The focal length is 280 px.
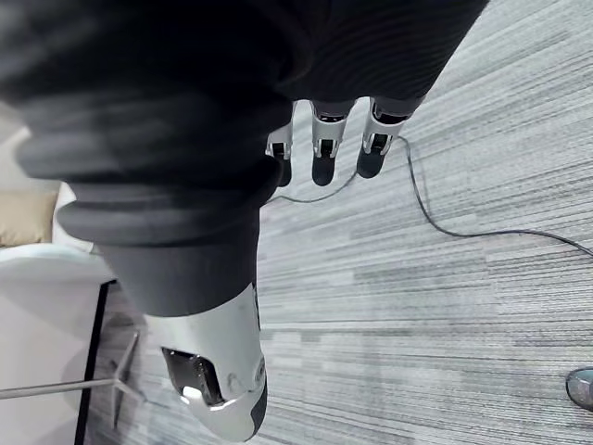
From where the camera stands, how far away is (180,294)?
66mm

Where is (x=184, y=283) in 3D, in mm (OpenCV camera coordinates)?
(-24, 12, 65)

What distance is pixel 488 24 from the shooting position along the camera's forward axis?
2.153 feet

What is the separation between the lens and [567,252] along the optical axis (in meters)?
0.49

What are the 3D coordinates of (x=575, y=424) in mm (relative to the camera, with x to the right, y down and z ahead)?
(461, 308, 430)

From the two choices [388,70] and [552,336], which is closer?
[388,70]

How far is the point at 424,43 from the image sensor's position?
0.07 meters

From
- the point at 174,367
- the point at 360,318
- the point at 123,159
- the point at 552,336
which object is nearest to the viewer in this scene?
the point at 123,159

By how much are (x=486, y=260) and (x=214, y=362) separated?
64.5cm

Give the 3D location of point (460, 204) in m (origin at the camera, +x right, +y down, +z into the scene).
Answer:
(0.377, -0.062, 0.617)

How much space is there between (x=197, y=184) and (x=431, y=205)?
0.70m

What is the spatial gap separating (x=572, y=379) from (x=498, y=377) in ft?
0.35

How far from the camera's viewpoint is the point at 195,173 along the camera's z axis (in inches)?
2.07

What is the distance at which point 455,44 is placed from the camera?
0.08 metres

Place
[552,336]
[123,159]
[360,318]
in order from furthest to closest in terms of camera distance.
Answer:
[360,318], [552,336], [123,159]

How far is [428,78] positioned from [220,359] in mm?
105

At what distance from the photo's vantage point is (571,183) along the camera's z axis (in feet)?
1.65

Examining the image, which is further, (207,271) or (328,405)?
(328,405)

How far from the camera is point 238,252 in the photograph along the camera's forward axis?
70 mm

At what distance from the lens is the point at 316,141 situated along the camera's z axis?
0.17 metres

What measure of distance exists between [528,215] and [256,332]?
655 mm

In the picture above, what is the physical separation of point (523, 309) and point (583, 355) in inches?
4.08

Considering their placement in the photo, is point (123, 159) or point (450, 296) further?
point (450, 296)
